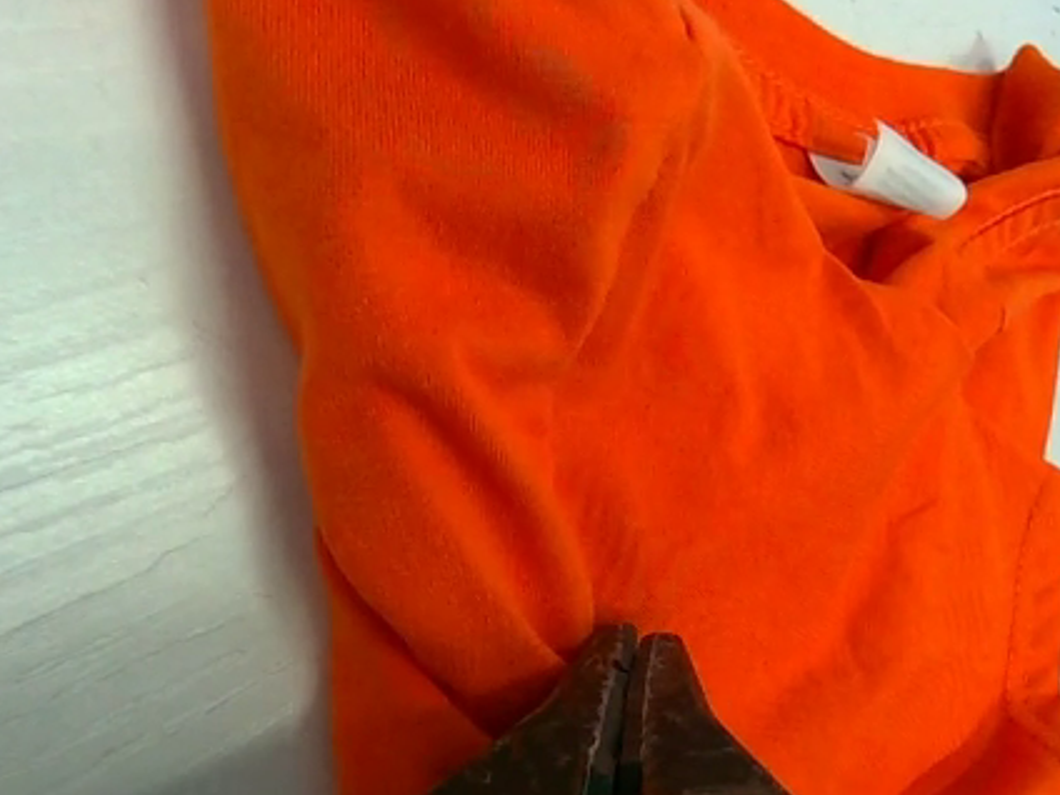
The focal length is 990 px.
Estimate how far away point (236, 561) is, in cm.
10.9
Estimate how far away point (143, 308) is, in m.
0.102
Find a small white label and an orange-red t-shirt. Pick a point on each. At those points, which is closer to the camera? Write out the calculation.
Small white label: pixel (896, 173), depth ≈ 19.7 cm
Orange-red t-shirt: pixel (633, 373), depth ≈ 14.4 cm
Compare the depths: 14.4 < 19.7
Closer: orange-red t-shirt
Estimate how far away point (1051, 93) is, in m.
0.248
